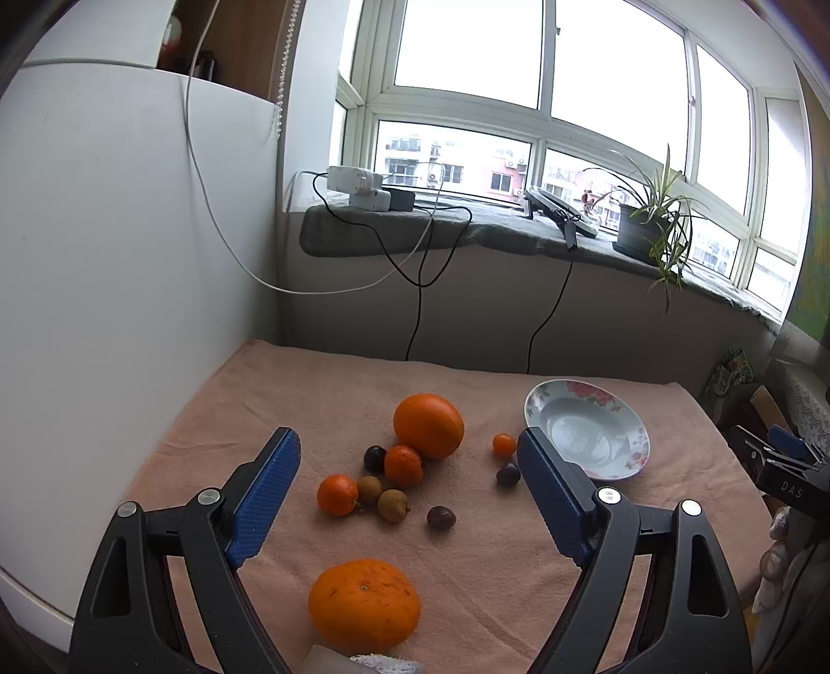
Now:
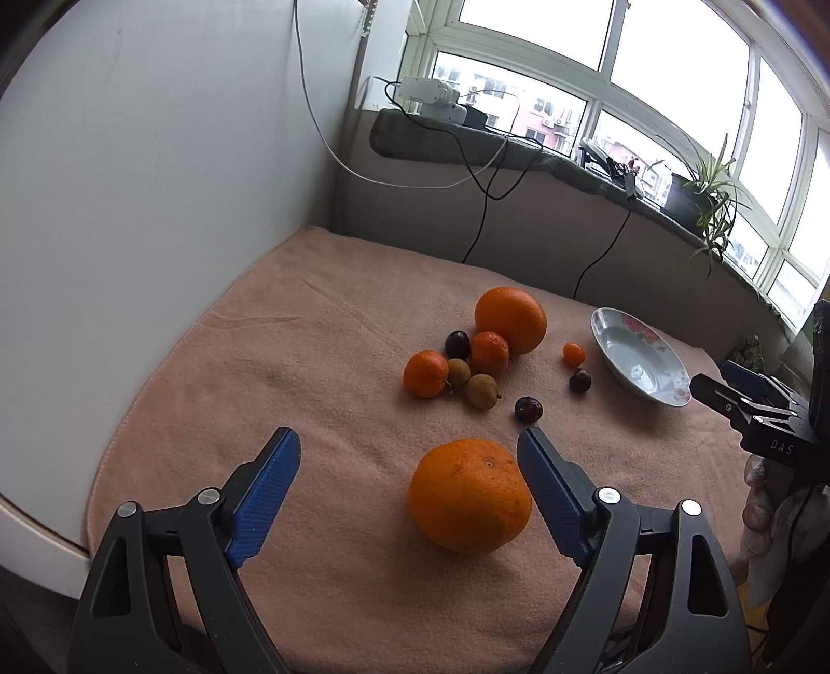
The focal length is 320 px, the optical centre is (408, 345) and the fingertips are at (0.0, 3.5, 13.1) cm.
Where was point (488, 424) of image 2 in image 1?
[399, 536]
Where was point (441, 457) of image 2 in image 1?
[325, 580]
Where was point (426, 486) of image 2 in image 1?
[314, 602]
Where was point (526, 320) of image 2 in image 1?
[436, 430]
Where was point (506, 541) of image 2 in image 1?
[393, 645]
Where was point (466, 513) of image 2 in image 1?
[341, 628]
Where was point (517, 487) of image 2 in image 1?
[389, 608]
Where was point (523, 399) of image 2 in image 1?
[434, 509]
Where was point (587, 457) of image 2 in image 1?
[508, 555]
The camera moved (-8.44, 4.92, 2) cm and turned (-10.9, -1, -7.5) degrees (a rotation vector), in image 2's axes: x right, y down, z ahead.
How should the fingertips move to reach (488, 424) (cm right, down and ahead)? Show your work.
Same point in image 1: (399, 536)
Lens distortion: too large to triangulate
Depth by eye ≈ 24.3 cm
Right of the camera ≈ 6.3 cm
Down from the camera ≈ 6.4 cm
Offset = (right, down, depth) - fingertips = (6.3, 6.4, 24.3) - (0.0, 3.5, 13.1) = (6.3, 2.9, 11.2) cm
Between the fingers? no
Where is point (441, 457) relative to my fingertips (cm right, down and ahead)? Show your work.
Same point in image 1: (325, 580)
Lens distortion: too large to triangulate
Depth by eye ≈ 16.5 cm
Right of the camera ≈ 1.8 cm
Down from the camera ≈ 6.1 cm
Offset = (right, down, depth) - fingertips = (1.8, 6.1, 16.5) - (0.0, 3.5, 13.1) = (1.8, 2.6, 3.4) cm
Between the fingers? no
